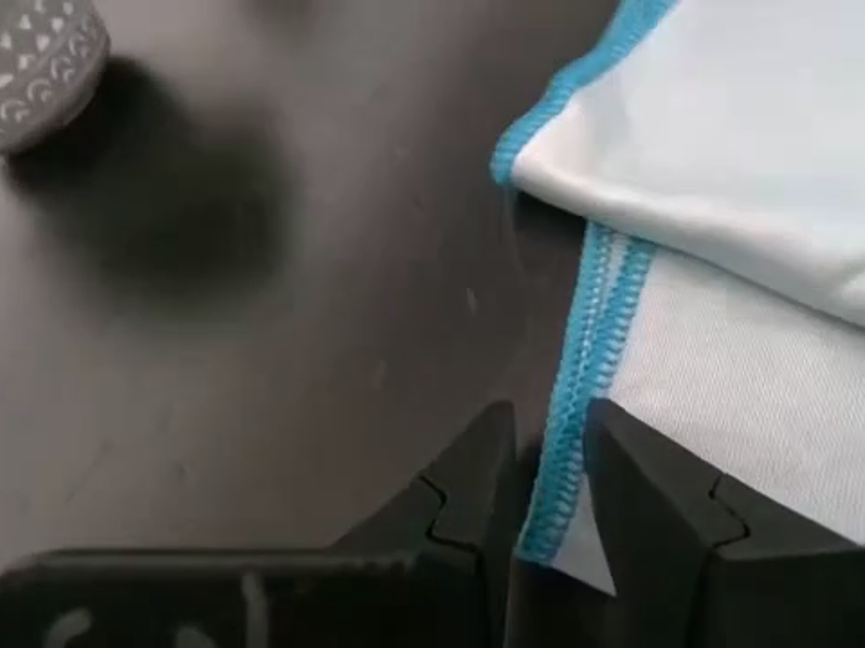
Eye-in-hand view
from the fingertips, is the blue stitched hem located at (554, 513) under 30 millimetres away Yes
